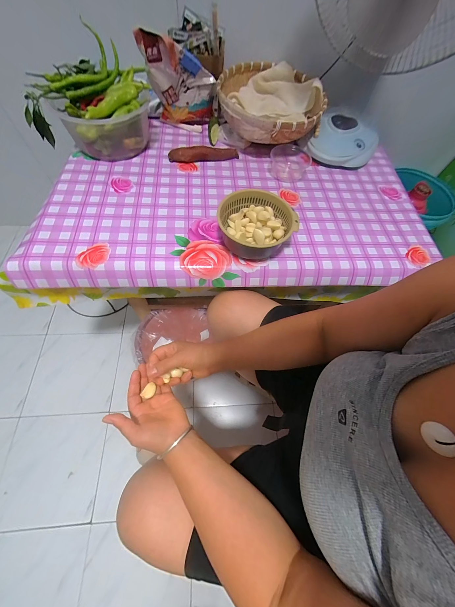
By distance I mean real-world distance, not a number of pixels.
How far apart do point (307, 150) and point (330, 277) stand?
16.89 inches

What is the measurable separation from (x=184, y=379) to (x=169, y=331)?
0.30 meters

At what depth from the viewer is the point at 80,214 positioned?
504 millimetres

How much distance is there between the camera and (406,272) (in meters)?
0.51

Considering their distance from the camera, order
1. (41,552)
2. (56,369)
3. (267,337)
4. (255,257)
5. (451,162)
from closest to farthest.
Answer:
(267,337) < (255,257) < (41,552) < (56,369) < (451,162)

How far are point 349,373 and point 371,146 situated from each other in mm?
757

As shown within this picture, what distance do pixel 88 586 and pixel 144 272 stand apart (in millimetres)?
892

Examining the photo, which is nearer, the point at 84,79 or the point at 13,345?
the point at 84,79

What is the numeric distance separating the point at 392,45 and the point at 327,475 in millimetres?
881

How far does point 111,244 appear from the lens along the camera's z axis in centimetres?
47.4

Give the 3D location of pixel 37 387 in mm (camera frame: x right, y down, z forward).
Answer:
(-712, 314, 834)

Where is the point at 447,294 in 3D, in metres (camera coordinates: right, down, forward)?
(0.216, -0.009, 0.219)

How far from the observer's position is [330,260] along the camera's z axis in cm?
50.2

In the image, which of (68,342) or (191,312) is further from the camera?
(68,342)

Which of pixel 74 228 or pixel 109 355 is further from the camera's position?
pixel 109 355

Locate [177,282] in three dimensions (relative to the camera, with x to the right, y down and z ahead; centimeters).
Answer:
(-10.8, -4.5, 48.3)

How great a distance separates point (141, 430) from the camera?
0.34 meters

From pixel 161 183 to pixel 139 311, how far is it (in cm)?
37.7

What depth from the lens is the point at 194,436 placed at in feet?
1.16

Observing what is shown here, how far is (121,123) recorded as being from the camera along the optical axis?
20.08 inches

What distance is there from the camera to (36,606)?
0.60m

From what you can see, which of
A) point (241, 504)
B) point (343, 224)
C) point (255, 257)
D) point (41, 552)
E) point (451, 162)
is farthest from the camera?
point (451, 162)

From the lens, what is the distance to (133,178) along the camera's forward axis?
570 mm
